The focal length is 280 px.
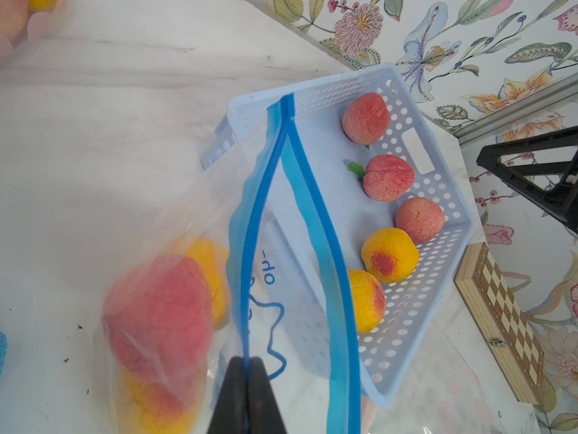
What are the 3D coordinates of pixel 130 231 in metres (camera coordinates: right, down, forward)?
(-0.128, 0.011, 0.212)

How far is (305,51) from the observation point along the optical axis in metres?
0.450

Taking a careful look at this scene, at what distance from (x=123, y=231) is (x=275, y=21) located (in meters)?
0.368

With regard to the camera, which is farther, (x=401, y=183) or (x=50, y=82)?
(x=401, y=183)

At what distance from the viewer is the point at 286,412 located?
0.867 ft

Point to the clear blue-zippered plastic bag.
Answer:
[302, 195]

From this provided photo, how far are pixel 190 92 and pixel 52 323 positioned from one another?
0.754 feet

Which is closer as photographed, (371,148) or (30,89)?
(30,89)

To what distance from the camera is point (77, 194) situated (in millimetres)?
193

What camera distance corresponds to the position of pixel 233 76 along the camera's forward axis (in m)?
0.334

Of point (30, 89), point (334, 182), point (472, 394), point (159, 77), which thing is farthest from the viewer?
point (472, 394)

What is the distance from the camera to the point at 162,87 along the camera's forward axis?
266 mm

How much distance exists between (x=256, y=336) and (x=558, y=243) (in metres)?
0.720

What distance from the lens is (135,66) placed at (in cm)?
25.2

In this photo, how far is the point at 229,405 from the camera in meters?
0.072

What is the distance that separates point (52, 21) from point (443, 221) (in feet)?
1.650

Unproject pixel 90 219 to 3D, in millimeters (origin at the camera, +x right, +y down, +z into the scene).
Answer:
(-151, 2, 195)

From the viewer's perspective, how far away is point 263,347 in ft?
0.869
